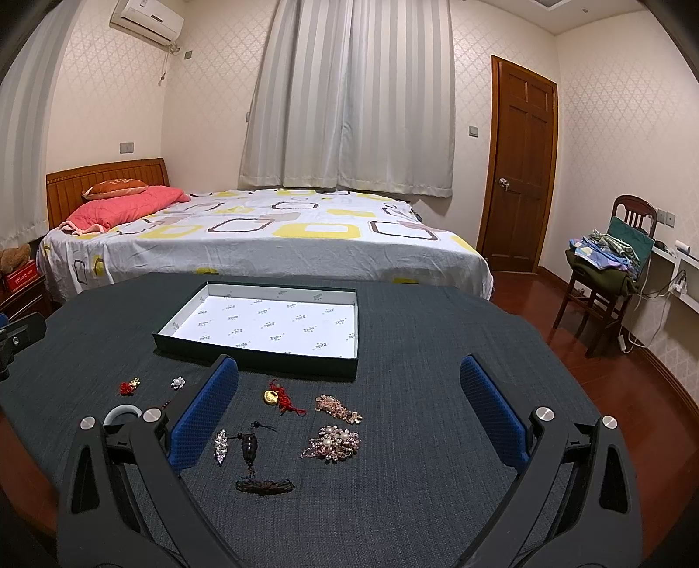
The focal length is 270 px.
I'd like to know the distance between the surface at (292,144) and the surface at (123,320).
Roughly 69.8 inches
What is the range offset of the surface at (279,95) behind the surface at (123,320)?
Roughly 49.2 inches
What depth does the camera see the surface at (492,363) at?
Roughly 15.1 inches
